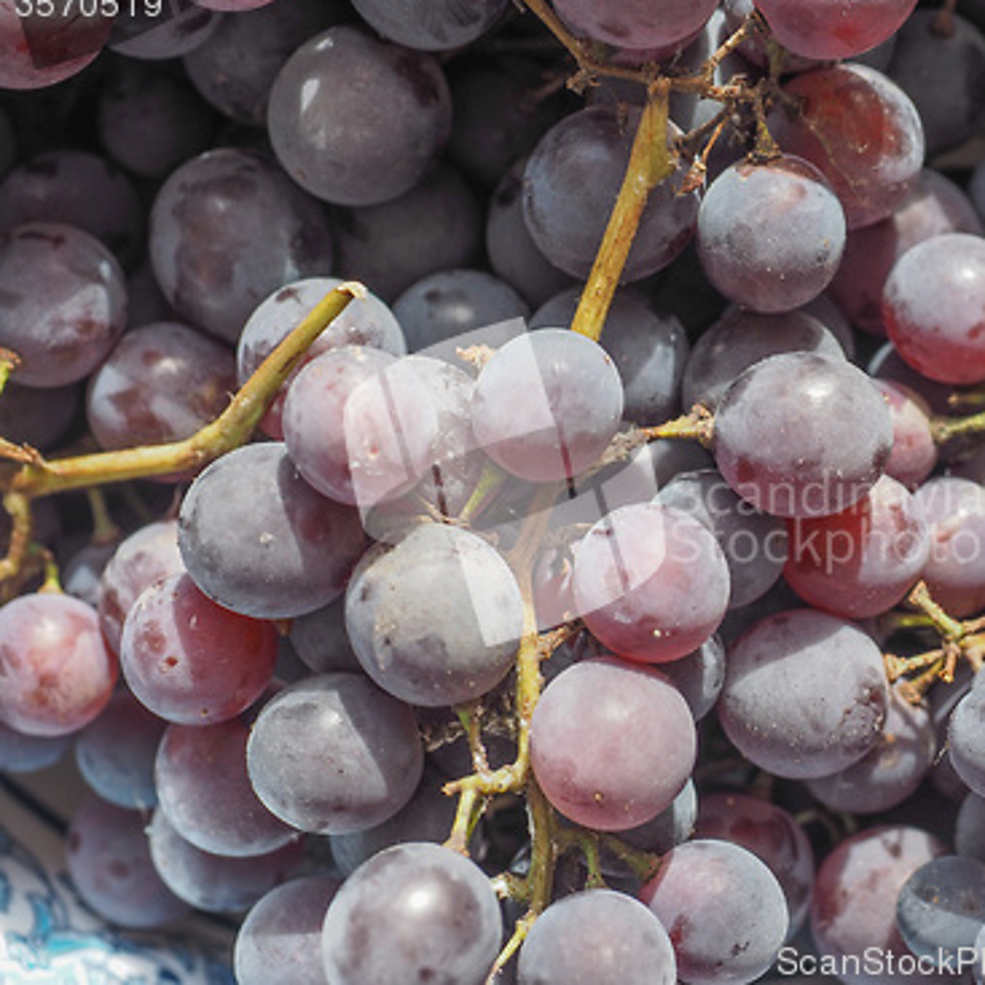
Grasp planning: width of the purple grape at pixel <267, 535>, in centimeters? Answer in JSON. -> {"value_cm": 2}
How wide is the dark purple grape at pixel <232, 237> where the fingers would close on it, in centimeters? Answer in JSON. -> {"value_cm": 2}
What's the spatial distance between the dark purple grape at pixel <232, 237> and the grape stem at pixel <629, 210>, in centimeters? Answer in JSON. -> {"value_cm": 5}
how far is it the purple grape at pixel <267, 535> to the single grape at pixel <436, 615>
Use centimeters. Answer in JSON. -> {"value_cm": 2}
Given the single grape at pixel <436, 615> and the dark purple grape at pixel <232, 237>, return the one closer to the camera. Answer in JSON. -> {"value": "single grape"}
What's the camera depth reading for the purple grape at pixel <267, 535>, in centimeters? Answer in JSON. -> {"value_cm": 20}
